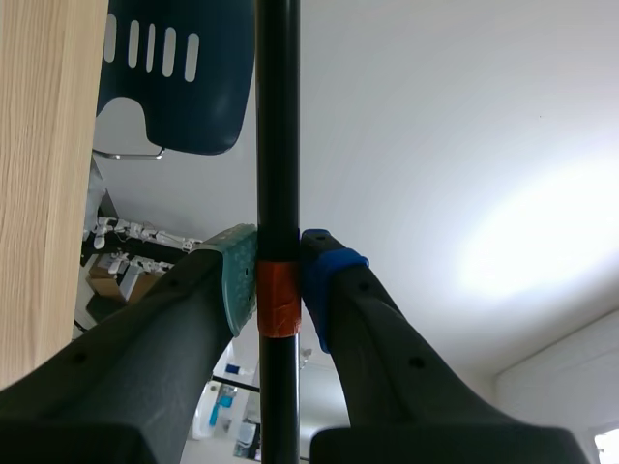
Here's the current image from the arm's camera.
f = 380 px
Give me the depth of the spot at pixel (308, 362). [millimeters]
About 2480 millimeters from the camera.
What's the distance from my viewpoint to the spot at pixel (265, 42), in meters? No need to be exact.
I'd estimate 0.11 meters.
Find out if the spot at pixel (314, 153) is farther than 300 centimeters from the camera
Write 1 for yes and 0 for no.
0
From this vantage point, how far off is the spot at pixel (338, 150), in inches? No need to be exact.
It's 54 inches away.
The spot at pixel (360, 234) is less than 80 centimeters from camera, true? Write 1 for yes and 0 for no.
0
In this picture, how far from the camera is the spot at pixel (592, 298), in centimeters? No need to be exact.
About 171 centimeters.
